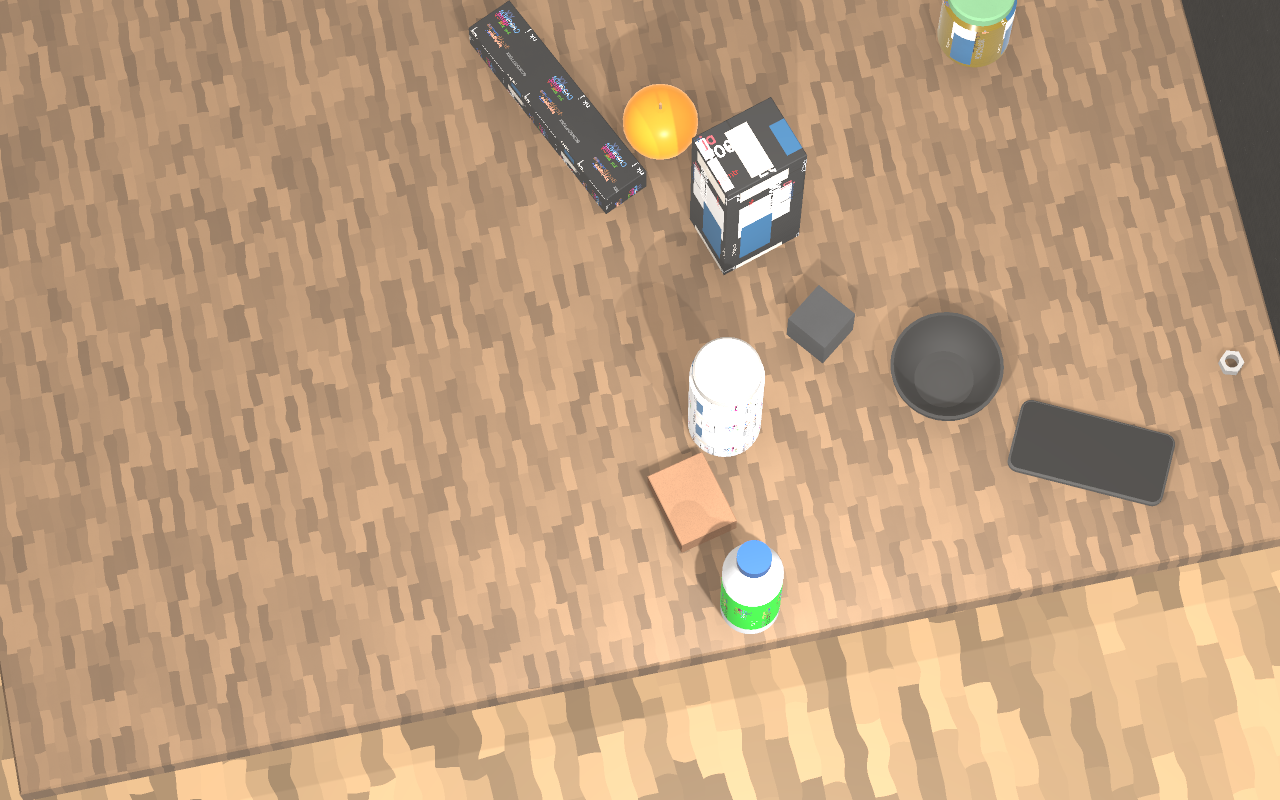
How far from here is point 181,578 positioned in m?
3.45

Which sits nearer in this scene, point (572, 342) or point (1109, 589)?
point (572, 342)

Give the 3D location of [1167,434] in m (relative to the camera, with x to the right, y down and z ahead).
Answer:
(0.471, 0.031, 3.487)

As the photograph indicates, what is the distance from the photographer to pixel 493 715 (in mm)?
4040

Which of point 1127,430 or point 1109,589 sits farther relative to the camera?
point 1109,589

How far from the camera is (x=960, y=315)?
3.49m

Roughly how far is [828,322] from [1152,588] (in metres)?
0.75

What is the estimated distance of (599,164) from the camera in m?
3.54

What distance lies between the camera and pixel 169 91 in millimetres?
3602

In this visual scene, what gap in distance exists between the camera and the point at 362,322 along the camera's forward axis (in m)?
3.53

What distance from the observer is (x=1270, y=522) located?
346.9 cm

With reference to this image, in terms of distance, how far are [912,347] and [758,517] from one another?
8.21 inches

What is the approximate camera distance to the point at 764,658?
4059 millimetres

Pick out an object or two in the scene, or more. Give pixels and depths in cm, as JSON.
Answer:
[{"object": "box", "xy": [747, 185], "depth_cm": 336.1}, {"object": "bowl", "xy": [946, 366], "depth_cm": 351.1}]

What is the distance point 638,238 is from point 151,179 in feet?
1.48

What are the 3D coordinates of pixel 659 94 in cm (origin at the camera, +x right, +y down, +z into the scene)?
(1.8, -27.7, 353.4)

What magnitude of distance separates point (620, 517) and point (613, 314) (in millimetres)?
192
